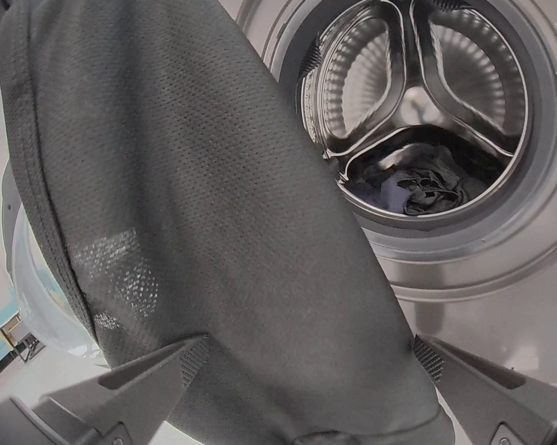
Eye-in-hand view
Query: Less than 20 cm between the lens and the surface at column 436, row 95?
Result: No
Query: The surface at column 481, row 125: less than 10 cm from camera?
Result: No
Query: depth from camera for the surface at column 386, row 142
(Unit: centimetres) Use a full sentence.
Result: The picture puts the surface at column 386, row 142 at a depth of 43.9 cm.
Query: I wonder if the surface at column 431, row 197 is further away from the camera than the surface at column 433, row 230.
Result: Yes
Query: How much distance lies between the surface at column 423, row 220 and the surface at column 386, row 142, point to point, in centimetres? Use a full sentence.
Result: The distance separating the surface at column 423, row 220 and the surface at column 386, row 142 is roughly 25.9 cm.
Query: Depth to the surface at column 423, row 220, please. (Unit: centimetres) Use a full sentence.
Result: The distance between the lens and the surface at column 423, row 220 is 25.7 cm.
